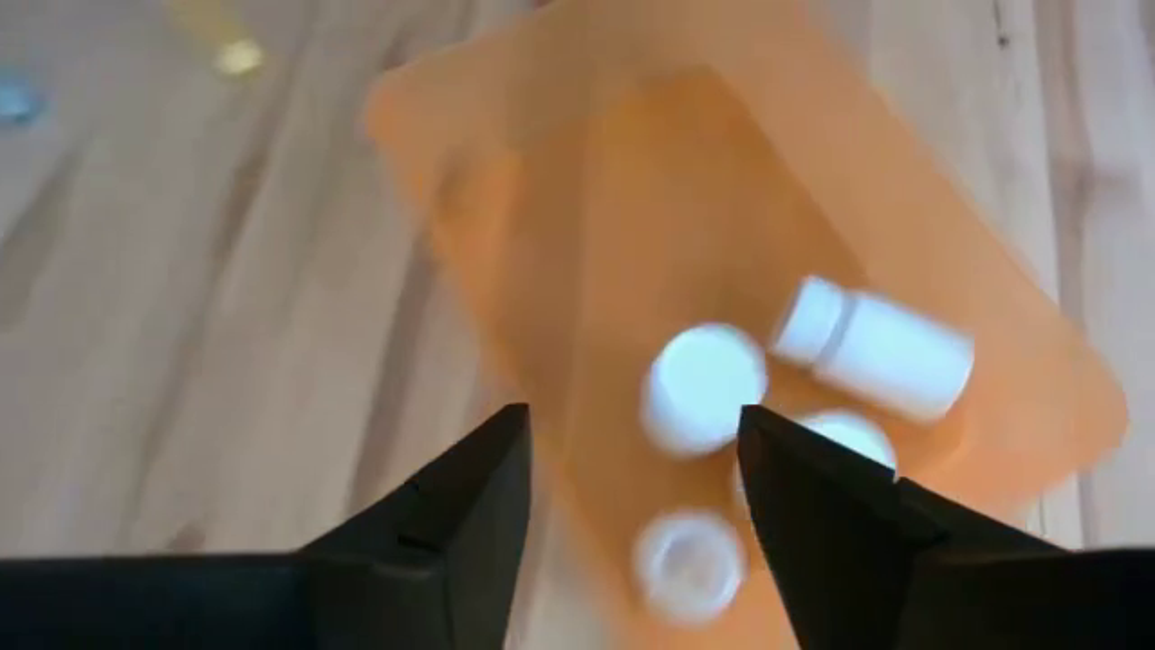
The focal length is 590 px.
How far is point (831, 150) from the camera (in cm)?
29.9
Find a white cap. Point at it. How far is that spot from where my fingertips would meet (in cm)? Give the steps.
Where the fingertips would meet: pixel (645, 426), depth ≈ 10.9 cm
White cap: pixel (688, 551), depth ≈ 19.4 cm
Ahead = object depth - fingertip depth = 19.4 - 10.9 = 8.5 cm
Right of the fingertips ≈ 2.3 cm
Down from the fingertips ≈ 5.6 cm
Distance = √(ahead² + right² + down²) = √(8.5² + 2.3² + 5.6²) = 10.4 cm
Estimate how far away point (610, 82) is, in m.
0.310
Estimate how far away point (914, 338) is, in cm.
23.5
